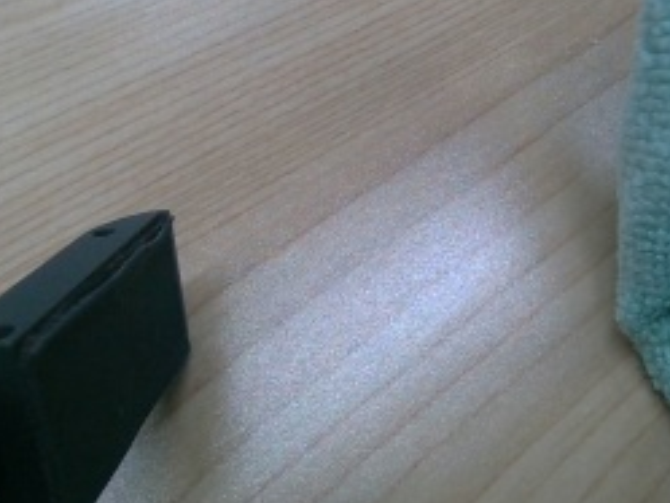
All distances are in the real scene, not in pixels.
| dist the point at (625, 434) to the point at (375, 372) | 4cm |
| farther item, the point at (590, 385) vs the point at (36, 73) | the point at (36, 73) |
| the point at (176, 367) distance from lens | 10cm |
